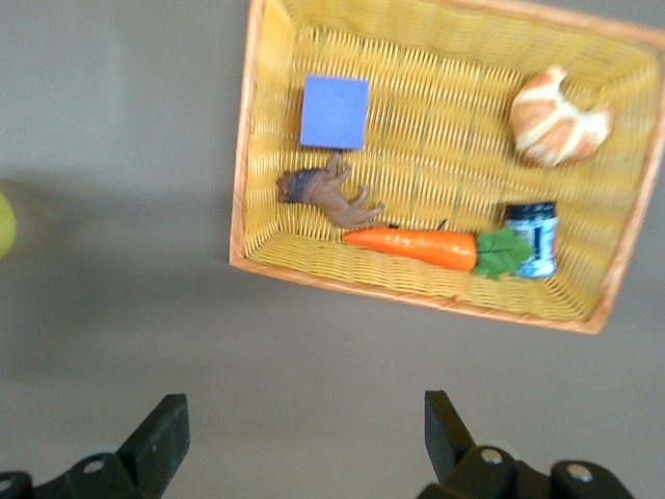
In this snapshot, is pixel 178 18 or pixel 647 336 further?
pixel 647 336

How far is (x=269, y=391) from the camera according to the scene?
1.629 ft

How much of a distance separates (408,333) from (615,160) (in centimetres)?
28.4

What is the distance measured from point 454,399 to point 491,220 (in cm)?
22.5

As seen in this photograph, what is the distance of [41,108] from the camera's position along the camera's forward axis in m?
0.432

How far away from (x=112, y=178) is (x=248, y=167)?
0.589ft

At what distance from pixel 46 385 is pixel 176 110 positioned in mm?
377

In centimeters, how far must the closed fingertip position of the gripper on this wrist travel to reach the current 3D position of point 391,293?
25.1

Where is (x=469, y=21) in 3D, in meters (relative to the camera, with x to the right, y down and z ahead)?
(0.123, -0.211, 0.366)

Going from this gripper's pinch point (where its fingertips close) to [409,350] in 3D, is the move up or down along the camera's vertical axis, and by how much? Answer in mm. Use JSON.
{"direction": "down", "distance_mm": 60}

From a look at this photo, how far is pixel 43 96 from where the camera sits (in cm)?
43.0

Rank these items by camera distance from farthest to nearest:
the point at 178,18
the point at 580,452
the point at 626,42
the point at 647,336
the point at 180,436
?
the point at 580,452
the point at 647,336
the point at 178,18
the point at 626,42
the point at 180,436

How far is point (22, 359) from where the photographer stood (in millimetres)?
491

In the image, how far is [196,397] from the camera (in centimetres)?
49.9

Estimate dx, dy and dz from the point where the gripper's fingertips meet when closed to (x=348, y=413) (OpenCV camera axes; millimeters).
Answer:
(28, 143, 338)

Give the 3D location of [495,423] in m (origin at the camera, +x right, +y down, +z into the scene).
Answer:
(0.202, 0.218, 0.504)

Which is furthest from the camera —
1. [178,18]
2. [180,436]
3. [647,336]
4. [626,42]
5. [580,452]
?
[580,452]

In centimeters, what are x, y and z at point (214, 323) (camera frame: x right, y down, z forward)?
(-14.4, 8.7, 48.0)

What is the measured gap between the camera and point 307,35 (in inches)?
16.23

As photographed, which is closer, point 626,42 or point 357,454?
point 626,42

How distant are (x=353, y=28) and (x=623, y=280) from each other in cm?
41.6

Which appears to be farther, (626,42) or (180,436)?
(626,42)

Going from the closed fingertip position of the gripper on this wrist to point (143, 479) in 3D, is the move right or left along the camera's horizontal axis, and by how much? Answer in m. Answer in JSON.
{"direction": "left", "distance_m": 0.044}

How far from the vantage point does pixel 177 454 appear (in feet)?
0.451

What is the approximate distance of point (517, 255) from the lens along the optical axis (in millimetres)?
413

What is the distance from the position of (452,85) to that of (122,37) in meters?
0.351

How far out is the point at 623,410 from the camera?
0.500m
